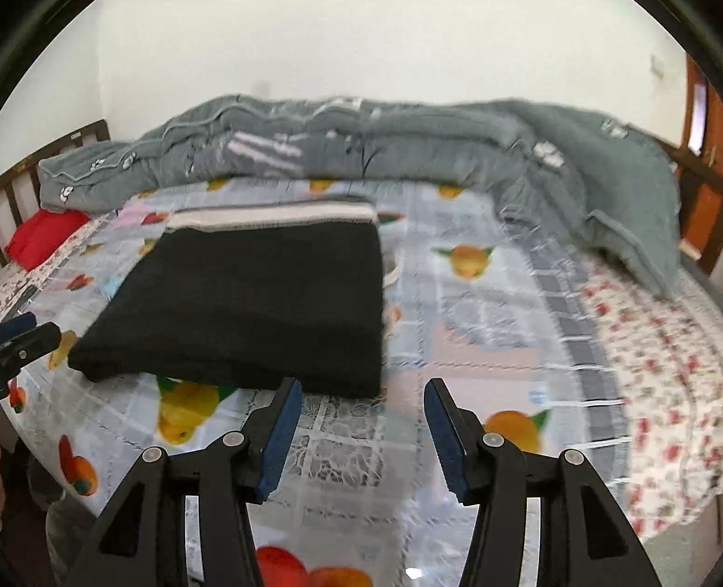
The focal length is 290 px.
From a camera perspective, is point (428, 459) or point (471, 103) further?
point (471, 103)

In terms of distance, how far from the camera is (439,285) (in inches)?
11.99

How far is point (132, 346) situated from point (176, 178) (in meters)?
0.591

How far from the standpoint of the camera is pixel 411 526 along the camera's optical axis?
13.5cm

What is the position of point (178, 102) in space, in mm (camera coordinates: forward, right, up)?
(692, -635, 686)

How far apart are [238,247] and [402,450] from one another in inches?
10.22

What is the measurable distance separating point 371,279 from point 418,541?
20.8cm

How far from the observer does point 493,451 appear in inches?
2.50

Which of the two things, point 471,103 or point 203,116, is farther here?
point 471,103

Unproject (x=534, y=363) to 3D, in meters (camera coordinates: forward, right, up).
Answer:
(0.212, 0.149, -0.058)

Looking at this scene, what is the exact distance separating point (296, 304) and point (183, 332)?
100mm

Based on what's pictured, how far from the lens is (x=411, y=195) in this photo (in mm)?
504

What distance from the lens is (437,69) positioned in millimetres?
571

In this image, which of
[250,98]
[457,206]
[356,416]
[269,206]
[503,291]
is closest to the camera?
[356,416]

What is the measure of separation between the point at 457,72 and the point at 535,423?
31.46 inches

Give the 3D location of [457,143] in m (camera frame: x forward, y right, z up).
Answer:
(0.445, 0.169, 0.270)

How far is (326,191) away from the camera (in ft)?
1.695

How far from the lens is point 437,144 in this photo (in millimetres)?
454

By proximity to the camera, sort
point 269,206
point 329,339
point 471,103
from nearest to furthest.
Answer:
point 329,339 < point 269,206 < point 471,103

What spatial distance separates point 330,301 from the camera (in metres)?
0.233

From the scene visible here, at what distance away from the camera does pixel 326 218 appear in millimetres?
310

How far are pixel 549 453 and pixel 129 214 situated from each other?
86.9 centimetres

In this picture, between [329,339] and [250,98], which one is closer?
[329,339]
